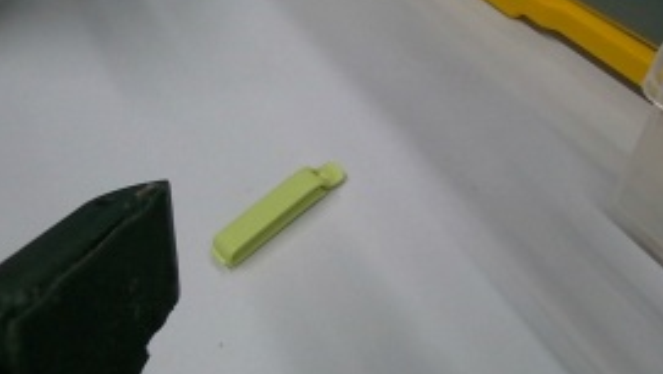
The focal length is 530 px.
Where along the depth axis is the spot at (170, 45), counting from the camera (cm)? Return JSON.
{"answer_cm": 33.3}
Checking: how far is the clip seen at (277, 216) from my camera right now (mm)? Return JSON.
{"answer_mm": 232}
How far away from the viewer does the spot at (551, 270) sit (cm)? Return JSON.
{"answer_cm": 21.0}
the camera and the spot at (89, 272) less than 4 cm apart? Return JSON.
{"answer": false}
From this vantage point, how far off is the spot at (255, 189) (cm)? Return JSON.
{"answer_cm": 25.6}
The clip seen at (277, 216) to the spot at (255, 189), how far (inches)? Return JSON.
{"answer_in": 1.1}
